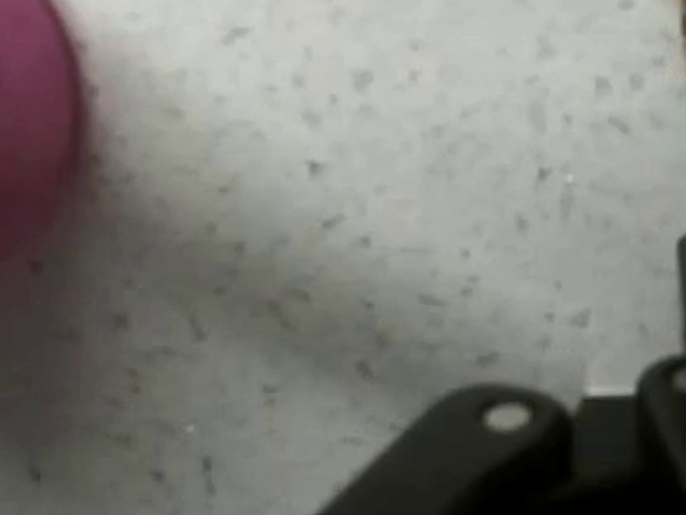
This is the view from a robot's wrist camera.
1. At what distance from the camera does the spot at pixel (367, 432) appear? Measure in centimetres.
20.0 cm
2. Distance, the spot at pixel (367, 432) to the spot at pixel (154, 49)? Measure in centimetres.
6.4 cm
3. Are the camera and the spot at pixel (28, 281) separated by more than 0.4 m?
nope
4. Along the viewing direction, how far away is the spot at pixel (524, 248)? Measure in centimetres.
18.4 cm
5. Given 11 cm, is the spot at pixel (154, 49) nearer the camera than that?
nope
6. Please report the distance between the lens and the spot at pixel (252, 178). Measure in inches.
7.5 in
